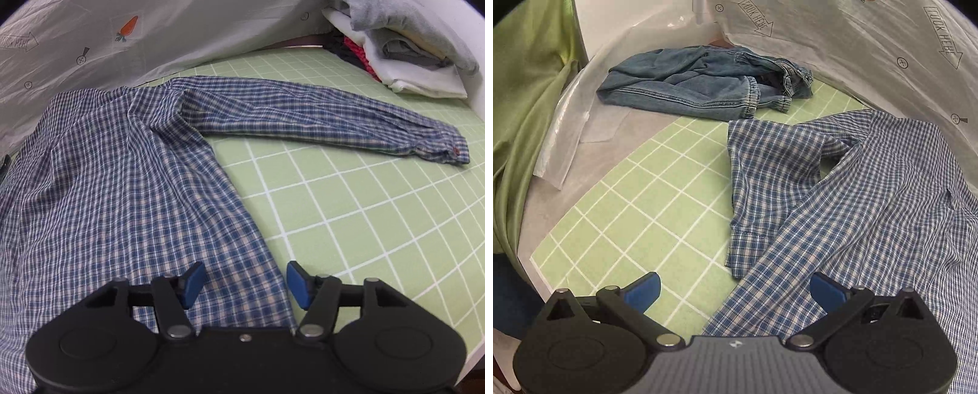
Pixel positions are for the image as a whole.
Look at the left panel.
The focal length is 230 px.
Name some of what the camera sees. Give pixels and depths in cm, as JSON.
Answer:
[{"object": "smooth green grid-lined mat", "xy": [364, 212], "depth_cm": 18.4}]

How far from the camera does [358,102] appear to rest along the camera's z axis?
0.912 ft

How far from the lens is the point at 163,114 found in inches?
9.35

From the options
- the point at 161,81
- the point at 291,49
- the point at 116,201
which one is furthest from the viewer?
the point at 291,49

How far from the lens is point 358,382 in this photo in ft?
0.12

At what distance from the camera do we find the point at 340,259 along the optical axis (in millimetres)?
163

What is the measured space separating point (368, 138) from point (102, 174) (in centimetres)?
32.7

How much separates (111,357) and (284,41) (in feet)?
2.10

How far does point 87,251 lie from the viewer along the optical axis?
18.3 centimetres

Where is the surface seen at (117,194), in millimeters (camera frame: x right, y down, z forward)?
(-147, -19, 220)

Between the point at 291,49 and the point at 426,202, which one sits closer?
the point at 426,202

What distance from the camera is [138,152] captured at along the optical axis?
249mm

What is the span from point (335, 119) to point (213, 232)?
19.5cm

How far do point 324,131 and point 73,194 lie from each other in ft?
1.05

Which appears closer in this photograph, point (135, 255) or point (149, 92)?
point (135, 255)

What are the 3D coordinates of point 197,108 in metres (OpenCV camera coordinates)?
(-0.062, -0.126, 0.246)

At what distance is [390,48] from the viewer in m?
0.27

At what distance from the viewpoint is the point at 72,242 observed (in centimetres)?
19.0
